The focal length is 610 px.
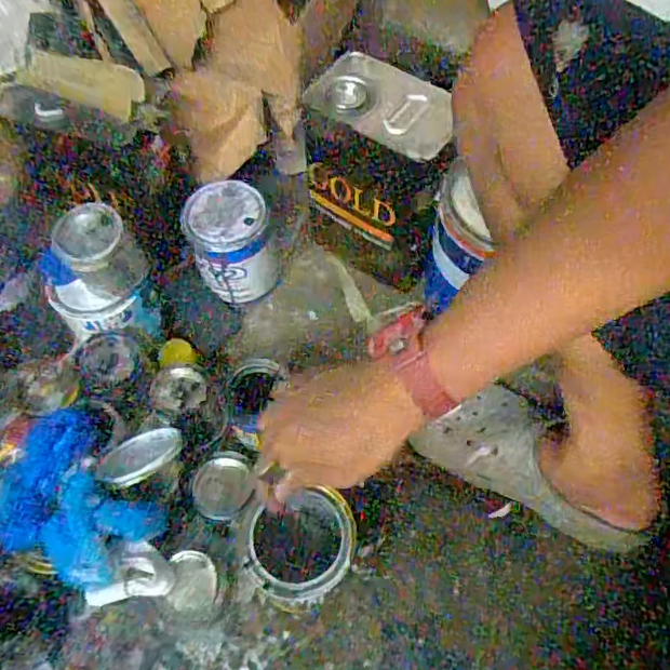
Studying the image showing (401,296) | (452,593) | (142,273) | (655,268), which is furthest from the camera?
(401,296)

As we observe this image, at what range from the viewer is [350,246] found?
2.553ft

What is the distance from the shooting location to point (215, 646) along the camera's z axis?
2.083 ft

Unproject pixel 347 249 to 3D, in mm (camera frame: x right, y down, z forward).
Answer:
(16, -111, 781)

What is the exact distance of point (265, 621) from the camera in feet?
2.127

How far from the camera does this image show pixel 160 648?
62.5cm

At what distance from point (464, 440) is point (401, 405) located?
3.09 inches

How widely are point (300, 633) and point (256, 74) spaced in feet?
2.072

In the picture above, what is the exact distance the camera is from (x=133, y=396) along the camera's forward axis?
692 mm

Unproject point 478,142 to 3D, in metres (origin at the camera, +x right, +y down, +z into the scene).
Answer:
(0.145, -0.196, 0.616)

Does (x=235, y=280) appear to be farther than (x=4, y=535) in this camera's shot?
Yes

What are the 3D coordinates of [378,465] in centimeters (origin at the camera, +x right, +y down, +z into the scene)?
(4.9, 14.6, 68.2)

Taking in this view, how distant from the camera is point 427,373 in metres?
0.697

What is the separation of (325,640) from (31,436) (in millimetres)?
382

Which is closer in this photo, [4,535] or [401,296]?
[4,535]

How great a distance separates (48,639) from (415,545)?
0.383 meters

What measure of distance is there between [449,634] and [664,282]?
0.407 m

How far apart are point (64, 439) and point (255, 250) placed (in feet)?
0.988

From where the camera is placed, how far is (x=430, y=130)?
0.622m

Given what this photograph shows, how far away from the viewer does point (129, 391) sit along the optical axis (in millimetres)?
692

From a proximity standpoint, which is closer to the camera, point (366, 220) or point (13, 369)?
point (13, 369)

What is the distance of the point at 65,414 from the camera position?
2.204 ft

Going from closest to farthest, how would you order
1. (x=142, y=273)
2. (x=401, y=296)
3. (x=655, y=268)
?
(x=655, y=268)
(x=142, y=273)
(x=401, y=296)
